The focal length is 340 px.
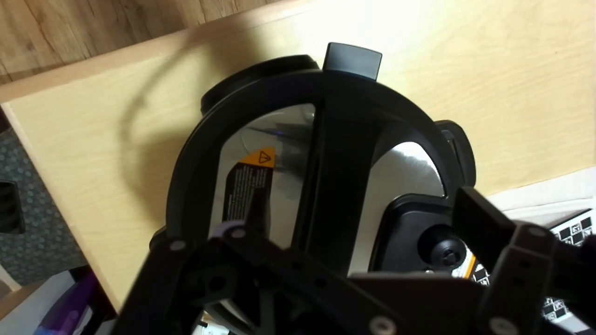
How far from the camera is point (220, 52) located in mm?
496

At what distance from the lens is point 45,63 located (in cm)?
120.0

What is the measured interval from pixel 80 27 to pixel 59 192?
0.876 metres

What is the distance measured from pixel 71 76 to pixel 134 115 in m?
0.102

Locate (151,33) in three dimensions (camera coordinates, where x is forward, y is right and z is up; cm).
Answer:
(118.0, -51.4, 46.5)

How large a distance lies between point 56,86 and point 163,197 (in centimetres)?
22.3

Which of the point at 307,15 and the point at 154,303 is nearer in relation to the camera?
the point at 154,303

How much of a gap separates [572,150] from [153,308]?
0.680 m

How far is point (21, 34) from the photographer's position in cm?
116.6

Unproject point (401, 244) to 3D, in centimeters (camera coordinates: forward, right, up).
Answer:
(24.9, 7.4, -5.6)

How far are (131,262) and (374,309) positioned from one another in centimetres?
62.5

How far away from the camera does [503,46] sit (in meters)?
0.505

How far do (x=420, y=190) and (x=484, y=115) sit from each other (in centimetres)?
36.2

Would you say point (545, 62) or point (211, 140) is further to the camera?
point (545, 62)

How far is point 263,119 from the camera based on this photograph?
254 mm

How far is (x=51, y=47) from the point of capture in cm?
118.2

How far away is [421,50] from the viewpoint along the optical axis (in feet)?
1.651

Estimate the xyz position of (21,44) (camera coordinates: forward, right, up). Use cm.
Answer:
(117.6, -95.8, 42.6)

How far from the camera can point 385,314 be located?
0.076m

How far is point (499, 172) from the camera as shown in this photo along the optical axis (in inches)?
22.36

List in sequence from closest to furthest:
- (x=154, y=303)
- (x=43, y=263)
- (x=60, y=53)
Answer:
(x=154, y=303) < (x=43, y=263) < (x=60, y=53)

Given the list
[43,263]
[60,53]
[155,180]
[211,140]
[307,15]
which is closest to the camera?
[211,140]

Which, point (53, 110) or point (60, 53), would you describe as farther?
point (60, 53)
